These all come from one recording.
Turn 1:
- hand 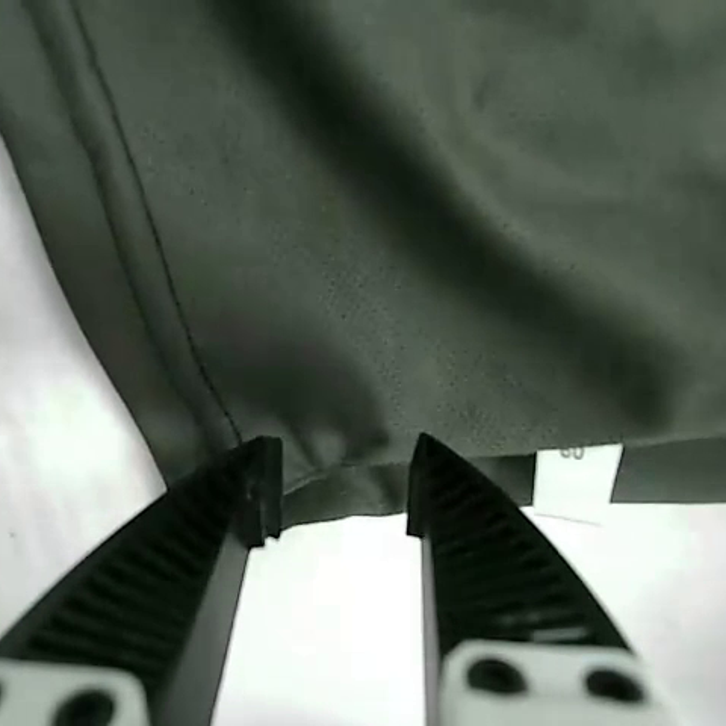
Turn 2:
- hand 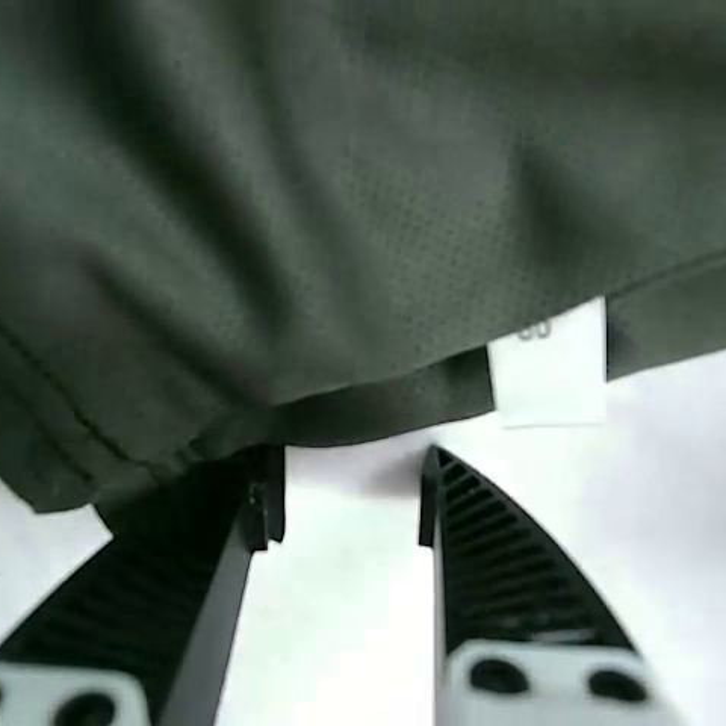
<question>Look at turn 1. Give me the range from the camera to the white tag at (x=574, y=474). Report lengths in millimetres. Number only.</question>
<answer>157</answer>
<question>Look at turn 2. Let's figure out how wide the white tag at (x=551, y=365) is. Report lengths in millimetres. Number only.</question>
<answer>18</answer>
